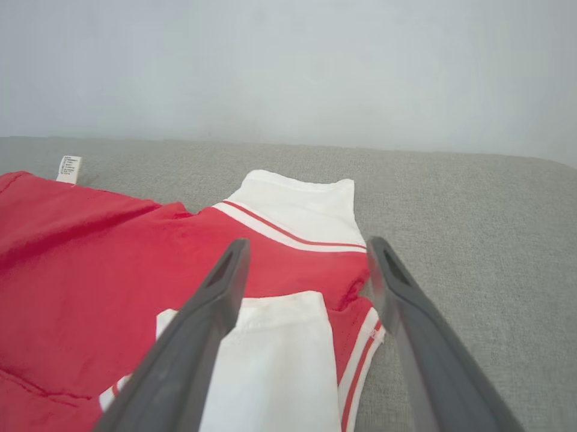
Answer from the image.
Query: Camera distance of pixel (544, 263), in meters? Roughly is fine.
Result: Pixel (544, 263) sits about 0.23 m away.
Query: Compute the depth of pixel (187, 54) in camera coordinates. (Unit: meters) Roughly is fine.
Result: It's 0.52 m away.
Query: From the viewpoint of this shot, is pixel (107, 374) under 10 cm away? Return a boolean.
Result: false
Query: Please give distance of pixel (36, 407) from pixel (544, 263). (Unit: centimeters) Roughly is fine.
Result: Close to 38 cm.
